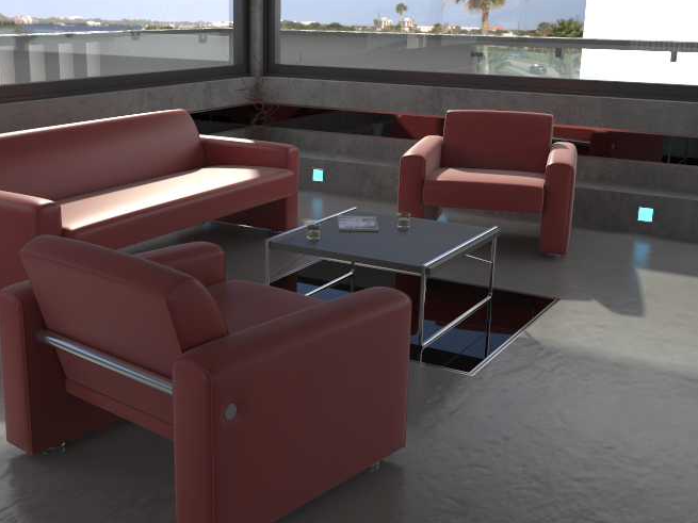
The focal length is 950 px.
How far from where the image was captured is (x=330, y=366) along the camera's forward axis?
3.14 meters

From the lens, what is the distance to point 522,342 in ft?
16.2

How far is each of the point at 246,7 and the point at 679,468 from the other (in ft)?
21.7

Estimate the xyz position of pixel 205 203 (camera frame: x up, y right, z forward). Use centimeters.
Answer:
(36, -90, 589)

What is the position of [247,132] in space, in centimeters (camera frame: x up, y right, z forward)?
(126, -99, 917)

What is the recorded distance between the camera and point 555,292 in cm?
582

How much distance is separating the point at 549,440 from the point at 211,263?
1570mm

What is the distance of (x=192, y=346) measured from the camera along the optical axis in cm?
289

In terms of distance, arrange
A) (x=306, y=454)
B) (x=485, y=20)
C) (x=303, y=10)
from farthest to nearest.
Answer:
(x=303, y=10) → (x=485, y=20) → (x=306, y=454)

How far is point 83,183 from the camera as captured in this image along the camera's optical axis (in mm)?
6025

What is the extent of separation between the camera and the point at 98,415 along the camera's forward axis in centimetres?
368

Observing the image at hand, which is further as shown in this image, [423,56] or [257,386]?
[423,56]

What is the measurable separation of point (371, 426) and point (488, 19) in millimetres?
5550

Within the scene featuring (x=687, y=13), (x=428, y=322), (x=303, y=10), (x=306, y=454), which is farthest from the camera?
(x=303, y=10)

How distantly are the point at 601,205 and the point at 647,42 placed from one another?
1.35 meters

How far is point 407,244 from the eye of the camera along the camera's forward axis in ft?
16.9

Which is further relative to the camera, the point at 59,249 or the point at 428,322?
the point at 428,322

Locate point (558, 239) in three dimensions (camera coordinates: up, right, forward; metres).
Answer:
(0.15, 1.41, 6.50)

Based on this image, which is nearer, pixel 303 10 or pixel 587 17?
pixel 587 17

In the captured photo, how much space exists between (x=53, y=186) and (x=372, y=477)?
10.7 feet

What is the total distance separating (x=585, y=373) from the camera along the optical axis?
4.56m

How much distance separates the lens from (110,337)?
313cm

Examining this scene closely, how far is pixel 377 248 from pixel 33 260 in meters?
2.22
